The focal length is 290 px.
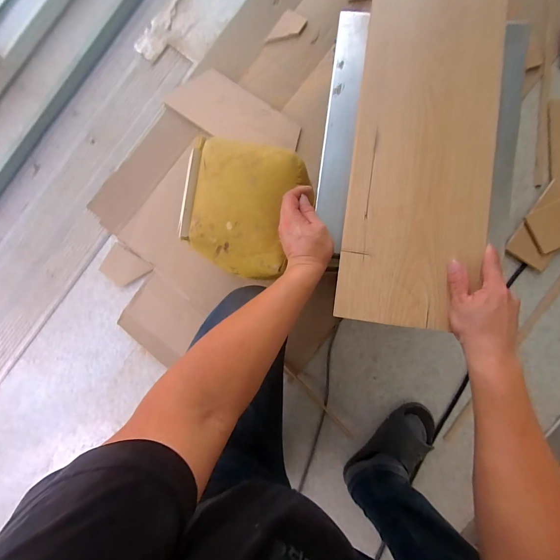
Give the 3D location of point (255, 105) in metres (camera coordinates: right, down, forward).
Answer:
(-0.063, -0.454, 0.762)

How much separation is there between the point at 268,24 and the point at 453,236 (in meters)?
0.754

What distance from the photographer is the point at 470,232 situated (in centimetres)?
41.5

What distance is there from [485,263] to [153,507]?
1.517 ft

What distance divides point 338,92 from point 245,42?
1.590ft

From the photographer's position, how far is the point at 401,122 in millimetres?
442

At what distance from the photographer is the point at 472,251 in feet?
1.359

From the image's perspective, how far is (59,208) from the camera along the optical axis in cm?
81.7

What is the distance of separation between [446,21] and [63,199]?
37.35 inches

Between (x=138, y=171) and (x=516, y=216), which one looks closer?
(x=516, y=216)

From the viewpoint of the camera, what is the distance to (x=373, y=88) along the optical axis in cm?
45.3

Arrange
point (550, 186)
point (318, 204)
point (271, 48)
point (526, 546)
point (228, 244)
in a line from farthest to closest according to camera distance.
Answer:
1. point (271, 48)
2. point (550, 186)
3. point (228, 244)
4. point (318, 204)
5. point (526, 546)

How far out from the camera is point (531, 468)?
1.001ft

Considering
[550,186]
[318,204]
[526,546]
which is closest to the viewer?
[526,546]

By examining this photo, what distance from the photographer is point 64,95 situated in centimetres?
81.2

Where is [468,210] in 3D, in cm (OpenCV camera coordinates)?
(27.3, -10.0, 41.7)

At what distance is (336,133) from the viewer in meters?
0.471

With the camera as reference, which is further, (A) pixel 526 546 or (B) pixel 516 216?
(B) pixel 516 216

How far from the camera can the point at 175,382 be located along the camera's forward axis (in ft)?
0.918

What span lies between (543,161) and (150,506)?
99.4 cm

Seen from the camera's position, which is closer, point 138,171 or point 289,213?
point 289,213

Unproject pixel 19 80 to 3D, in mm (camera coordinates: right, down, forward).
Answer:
(-739, -568, 843)

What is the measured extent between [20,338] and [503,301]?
1117mm
